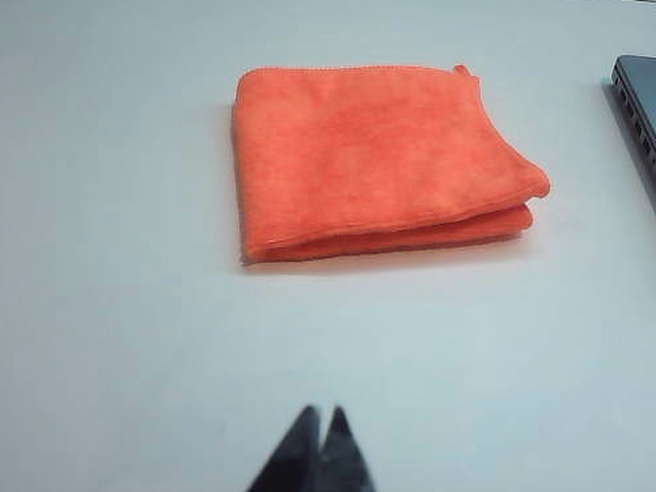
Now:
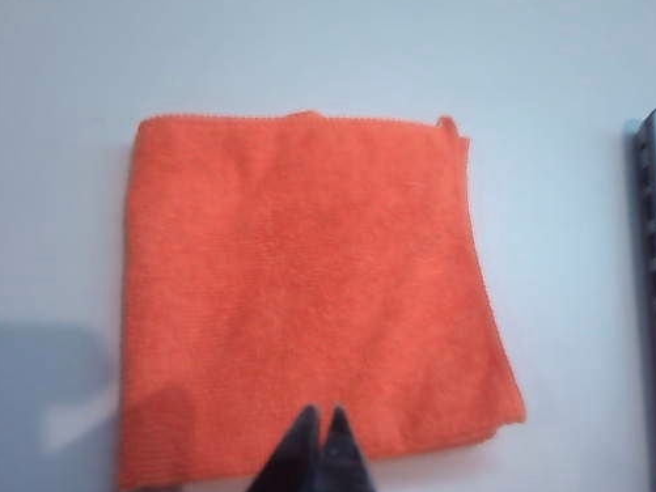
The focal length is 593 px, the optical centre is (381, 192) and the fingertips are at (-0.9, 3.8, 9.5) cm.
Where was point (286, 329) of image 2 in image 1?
[359, 164]
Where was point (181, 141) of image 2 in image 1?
[269, 82]
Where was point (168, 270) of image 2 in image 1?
[268, 142]
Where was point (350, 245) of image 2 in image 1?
[399, 124]
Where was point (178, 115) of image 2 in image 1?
[266, 69]
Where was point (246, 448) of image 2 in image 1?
[341, 220]
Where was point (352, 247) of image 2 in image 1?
[401, 125]
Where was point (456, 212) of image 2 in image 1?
[474, 108]
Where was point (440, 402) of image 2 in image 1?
[482, 188]
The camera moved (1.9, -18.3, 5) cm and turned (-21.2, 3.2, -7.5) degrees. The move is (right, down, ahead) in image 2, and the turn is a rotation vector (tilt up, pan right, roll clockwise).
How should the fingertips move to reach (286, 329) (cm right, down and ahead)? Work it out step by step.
Same point in image 1: (359, 164)
Lens distortion: small
With the camera's turn undone = (359, 164) rotated by (21.2, -3.2, 7.5) degrees = (341, -76)
Parallax in y = -76 - 329 = -405 px
Pixels from centre = -76 - 192 = -268 px
Depth = (focal length * move down - pixels from centre * move ahead) / parallax = (593 * (-18.3) - (-268) * 5) / (-405) = (-10851.9 - (-1340)) / (-405) = -9511.9 / (-405) = 23.5 cm
Right of the camera = (x - centre x) * depth / focal length = (286 - 381) * 23.5 / 593 = -3.8 cm
Down from the camera = (y - centre y) * depth / focal length = (329 - 192) * 23.5 / 593 = 5.4 cm
From the fingertips = (right, down, depth) - fingertips = (-3.8, 5.4, 23.5) - (-0.9, 3.8, 9.5) = (-2.9, 1.6, 14.0) cm
Would the fingertips close on that exact spot? no
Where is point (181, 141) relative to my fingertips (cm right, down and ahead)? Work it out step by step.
Same point in image 1: (269, 82)
Lens distortion: small
With the camera's turn undone = (269, 82) rotated by (21.2, -3.2, 7.5) degrees = (247, -197)
Parallax in y = -197 - 141 = -338 px
Pixels from centre = -197 - 192 = -389 px
Depth = (focal length * move down - pixels from centre * move ahead) / parallax = (593 * (-18.3) - (-389) * 5) / (-338) = (-10851.9 - (-1945)) / (-338) = -8906.9 / (-338) = 26.4 cm
Right of the camera = (x - centre x) * depth / focal length = (181 - 381) * 26.4 / 593 = -8.9 cm
Down from the camera = (y - centre y) * depth / focal length = (141 - 192) * 26.4 / 593 = -2.3 cm
From the fingertips = (right, down, depth) - fingertips = (-8.9, -2.3, 26.4) - (-0.9, 3.8, 9.5) = (-8.0, -6.1, 16.9) cm
Would the fingertips close on that exact spot? no
